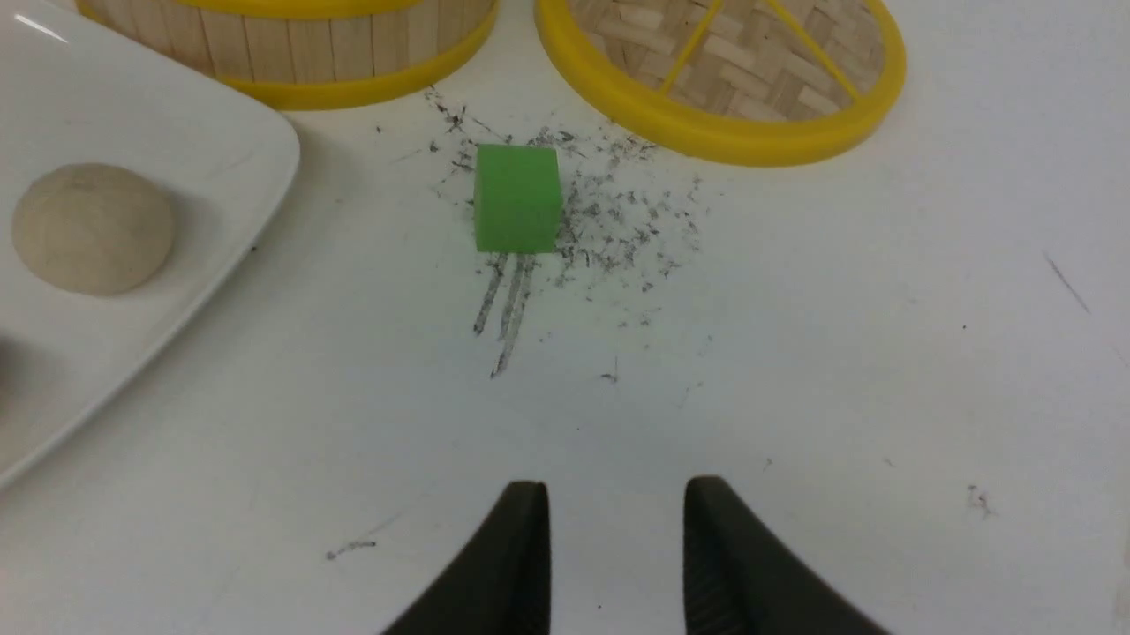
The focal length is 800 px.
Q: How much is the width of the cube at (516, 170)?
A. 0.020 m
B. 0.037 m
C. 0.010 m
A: B.
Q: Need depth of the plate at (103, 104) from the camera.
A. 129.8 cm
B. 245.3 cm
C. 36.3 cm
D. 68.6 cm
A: C.
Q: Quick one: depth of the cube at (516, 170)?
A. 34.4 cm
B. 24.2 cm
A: A.
